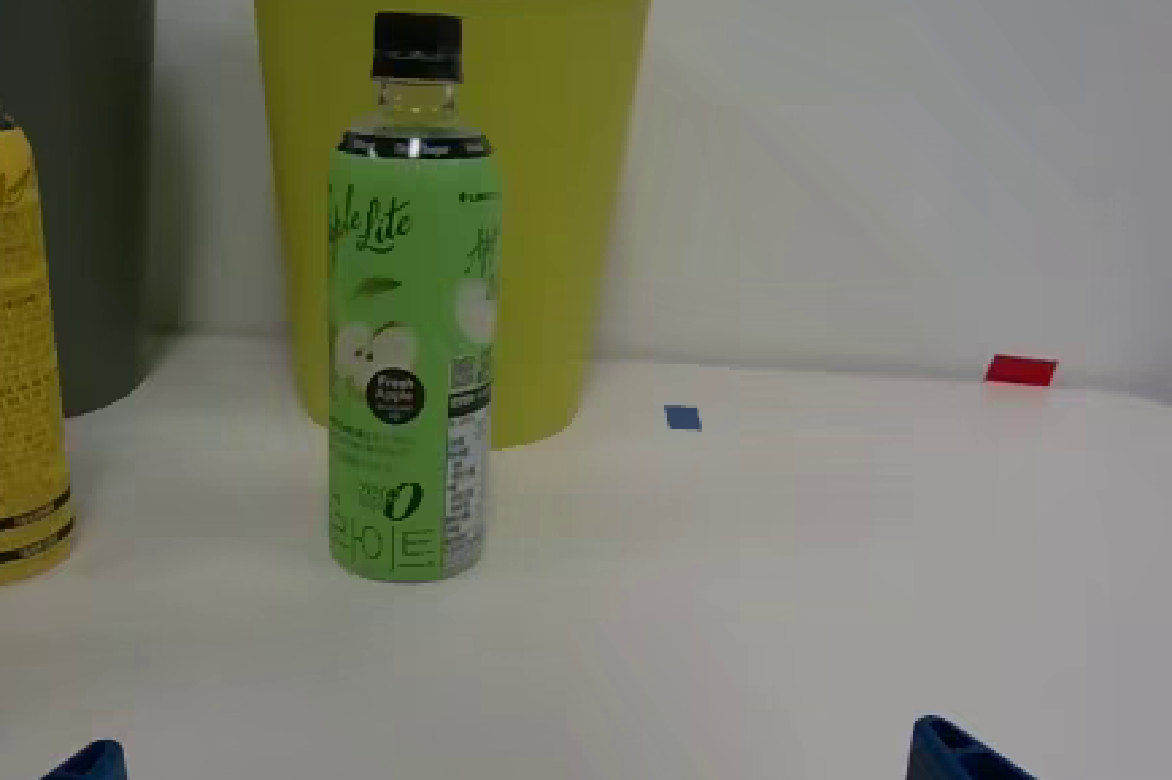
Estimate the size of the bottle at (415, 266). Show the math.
True size ≈ 20.5 cm
Edge pixels: (415, 14), (415, 578)
Size in the image = 578 − 14 = 564 px
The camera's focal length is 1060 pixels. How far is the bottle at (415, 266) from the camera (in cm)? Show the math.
Distance from the camera = focal length × true size ÷ size in the image = 1060 × 20.5 ÷ 564 = 38.5 cm
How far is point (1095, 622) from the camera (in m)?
0.423
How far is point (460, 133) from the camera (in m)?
0.361
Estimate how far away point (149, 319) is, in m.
0.706
